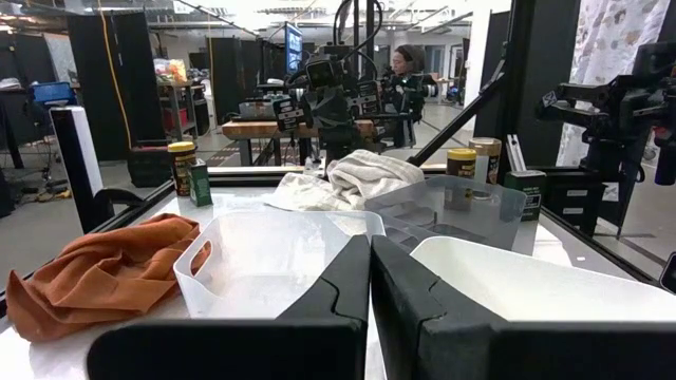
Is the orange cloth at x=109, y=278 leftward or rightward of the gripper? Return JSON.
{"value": "left"}
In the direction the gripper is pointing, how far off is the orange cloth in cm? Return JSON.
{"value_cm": 18.9}
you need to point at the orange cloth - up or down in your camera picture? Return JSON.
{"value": "down"}
